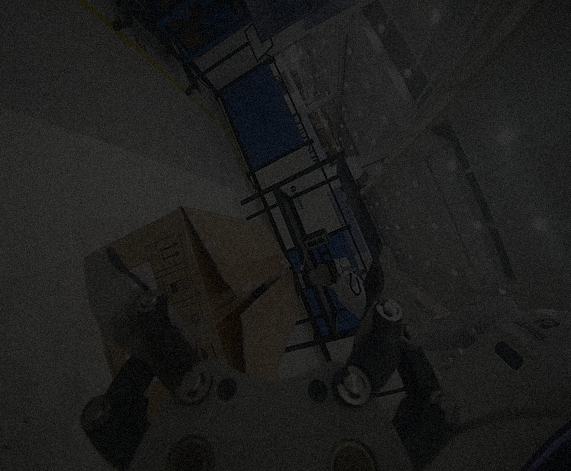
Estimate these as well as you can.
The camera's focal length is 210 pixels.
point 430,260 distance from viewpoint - 5.4 meters
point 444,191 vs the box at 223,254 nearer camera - the box at 223,254
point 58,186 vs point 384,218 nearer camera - point 58,186
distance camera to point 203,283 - 0.2 meters
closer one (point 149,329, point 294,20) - point 149,329
